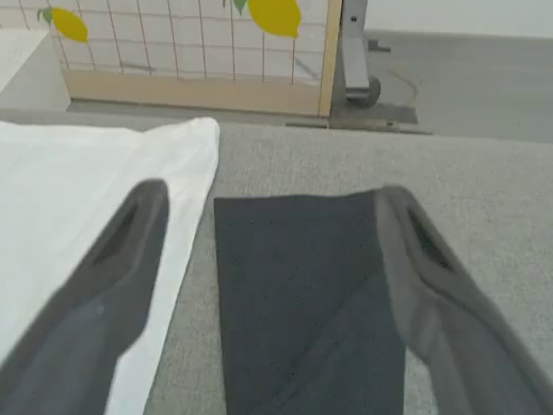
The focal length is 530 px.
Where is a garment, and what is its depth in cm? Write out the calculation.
Position in the image: (312, 350)
Edges: (223, 365), (403, 363)
Apparent size = √((403 - 223)² + (365 - 363)²) = 180 px
Real size ≈ 7.6 cm
Depth = focal length × real size / apparent size = 530 × 7.6 / 180 = 22.4 cm
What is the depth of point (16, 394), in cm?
6.2
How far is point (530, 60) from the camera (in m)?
1.02
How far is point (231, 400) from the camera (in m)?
0.21
